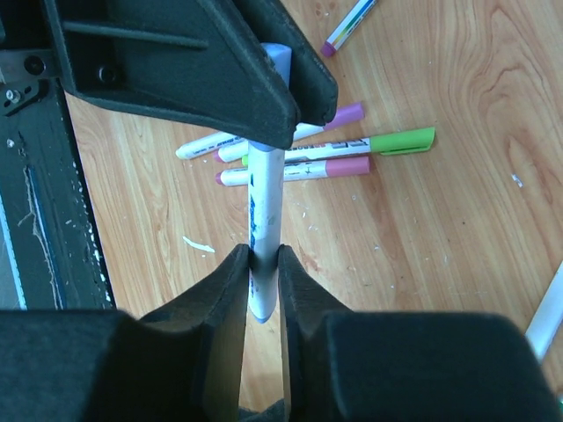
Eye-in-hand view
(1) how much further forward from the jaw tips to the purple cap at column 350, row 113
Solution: around 12.7 cm
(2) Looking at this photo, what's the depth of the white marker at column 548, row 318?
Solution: around 20.4 cm
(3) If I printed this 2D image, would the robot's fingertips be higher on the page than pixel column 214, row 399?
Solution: yes
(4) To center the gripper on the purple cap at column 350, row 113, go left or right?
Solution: right
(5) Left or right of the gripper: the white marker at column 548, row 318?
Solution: right
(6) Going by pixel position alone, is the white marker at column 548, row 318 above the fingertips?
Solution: no
